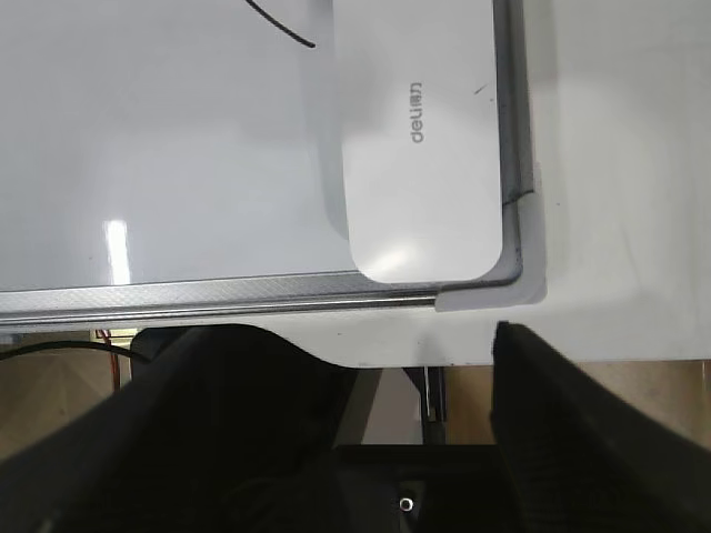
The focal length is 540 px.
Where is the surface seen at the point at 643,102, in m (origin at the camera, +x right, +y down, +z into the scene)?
(0.121, -0.061, 0.234)

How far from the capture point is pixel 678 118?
0.762ft

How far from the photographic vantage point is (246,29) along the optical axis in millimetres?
247

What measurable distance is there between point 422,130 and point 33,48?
0.647 ft

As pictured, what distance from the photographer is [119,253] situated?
0.870ft

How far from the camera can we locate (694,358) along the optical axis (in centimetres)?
24.3

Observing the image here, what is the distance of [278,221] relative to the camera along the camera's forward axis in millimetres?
252

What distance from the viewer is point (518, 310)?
0.25 meters

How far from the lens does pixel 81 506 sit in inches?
2.46

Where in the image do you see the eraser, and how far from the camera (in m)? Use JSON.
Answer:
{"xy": [428, 143], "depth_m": 0.206}

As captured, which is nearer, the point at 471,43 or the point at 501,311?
the point at 471,43

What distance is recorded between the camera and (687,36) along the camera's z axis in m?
0.23

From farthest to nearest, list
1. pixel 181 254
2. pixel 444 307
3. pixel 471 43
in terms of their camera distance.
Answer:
pixel 181 254 > pixel 444 307 > pixel 471 43

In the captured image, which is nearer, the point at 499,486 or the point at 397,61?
the point at 397,61

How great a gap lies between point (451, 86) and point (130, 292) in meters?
0.18

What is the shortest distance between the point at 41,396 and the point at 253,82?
3.904 ft

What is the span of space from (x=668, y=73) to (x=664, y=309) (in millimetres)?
101

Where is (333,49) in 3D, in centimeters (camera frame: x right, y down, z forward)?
(-1.1, -8.7, 24.1)
